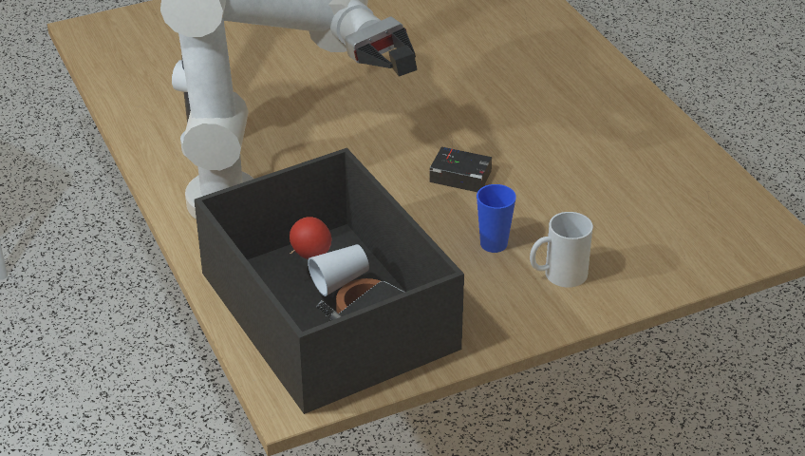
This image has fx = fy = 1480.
1. Report the point-to-point distance between the mug at 566,249 and the cup at 495,216. Answer in m.
0.15 m
2. Work out how far the surface at 780,271 is from the cube at 402,61. Answer in m.
0.78 m
3. Camera-to-cube at 402,61 range? Answer in m.
2.58 m
4. What is the distance between the camera and the mug at 566,249? Answer in m.
2.58 m
5. The cup at 495,216 closer than 2 m to the lens? Return a boolean.
False
6. What is the distance between the camera and the surface at 130,290? Answer in m.
3.59 m
7. How much is the distance from the surface at 130,290 to the surface at 419,366? Answer in m.
1.31 m
8. When you look at this photo, can you tell me which of the two, the surface at 419,366 or the surface at 561,124, is positioned farther away from the camera that took it?
The surface at 561,124
